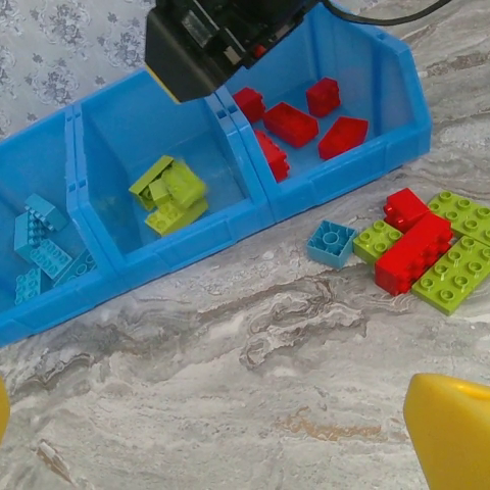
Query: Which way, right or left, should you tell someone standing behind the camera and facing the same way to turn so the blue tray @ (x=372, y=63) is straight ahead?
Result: right
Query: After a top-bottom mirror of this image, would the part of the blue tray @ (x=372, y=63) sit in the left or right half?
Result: right
